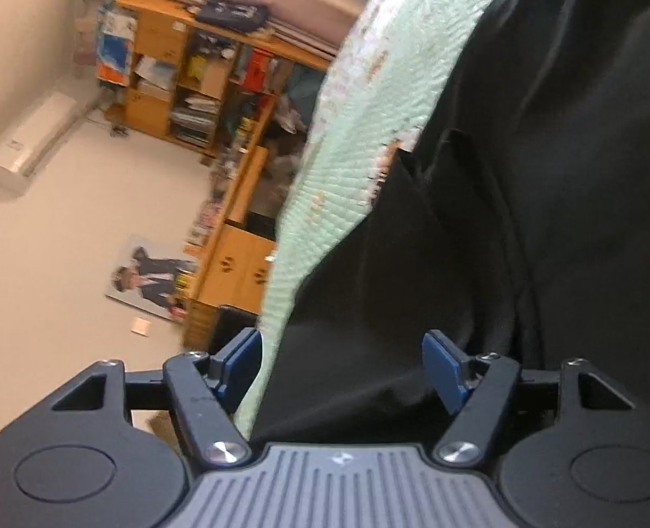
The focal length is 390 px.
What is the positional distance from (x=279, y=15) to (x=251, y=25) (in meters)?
0.216

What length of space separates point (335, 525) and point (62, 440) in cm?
4.8

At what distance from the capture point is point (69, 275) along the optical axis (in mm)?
1890

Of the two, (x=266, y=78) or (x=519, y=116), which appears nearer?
(x=519, y=116)

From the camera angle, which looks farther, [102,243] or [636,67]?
[102,243]

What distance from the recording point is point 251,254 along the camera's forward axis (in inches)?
70.43

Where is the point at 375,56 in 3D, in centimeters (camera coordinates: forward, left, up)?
(80.9, -11.0, 46.4)

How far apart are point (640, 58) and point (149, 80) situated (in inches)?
109.76

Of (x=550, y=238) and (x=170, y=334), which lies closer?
(x=550, y=238)

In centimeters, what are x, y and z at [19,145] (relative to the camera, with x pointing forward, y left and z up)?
(196.9, 201.9, 73.5)

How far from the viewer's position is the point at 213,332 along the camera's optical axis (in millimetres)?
1558

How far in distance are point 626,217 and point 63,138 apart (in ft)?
10.092

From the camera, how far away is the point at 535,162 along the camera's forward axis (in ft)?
0.618

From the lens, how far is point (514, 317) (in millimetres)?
172

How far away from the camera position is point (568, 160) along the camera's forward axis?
0.164m

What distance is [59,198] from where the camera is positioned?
2.090 metres

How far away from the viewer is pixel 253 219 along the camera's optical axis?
6.695 feet
